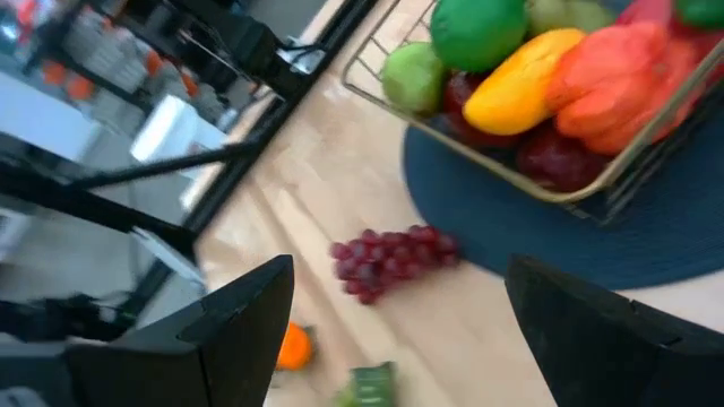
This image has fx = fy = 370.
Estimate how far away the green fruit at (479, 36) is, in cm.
28.2
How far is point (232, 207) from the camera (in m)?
0.679
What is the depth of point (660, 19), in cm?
24.1
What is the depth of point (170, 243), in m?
0.674
